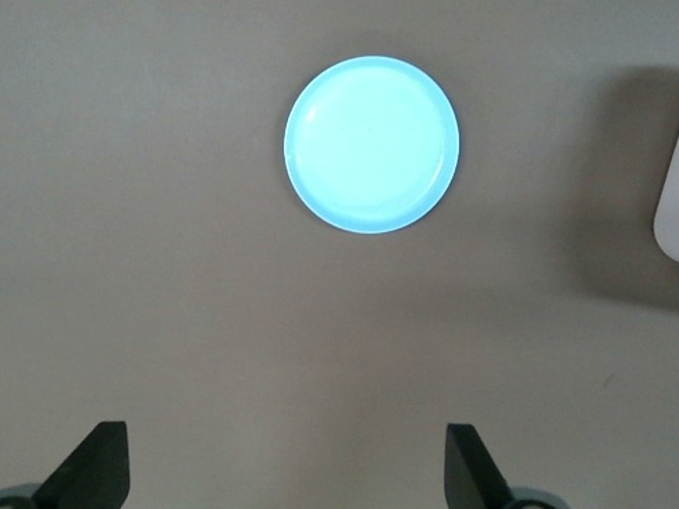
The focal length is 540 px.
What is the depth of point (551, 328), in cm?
62.5
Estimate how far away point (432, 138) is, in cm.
57.8
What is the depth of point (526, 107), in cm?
57.7
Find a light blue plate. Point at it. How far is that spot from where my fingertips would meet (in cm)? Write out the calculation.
Where the fingertips would meet: pixel (286, 454), depth ≈ 16.4 cm
Light blue plate: pixel (373, 127), depth ≈ 58.1 cm
Forward = object depth - fingertip depth = 58.1 - 16.4 = 41.7 cm
Right of the fingertips ≈ 6.8 cm
Down from the fingertips ≈ -19.5 cm
Distance = sqrt(forward^2 + right^2 + down^2) = sqrt(41.7^2 + 6.8^2 + (-19.5)^2) = 46.5 cm
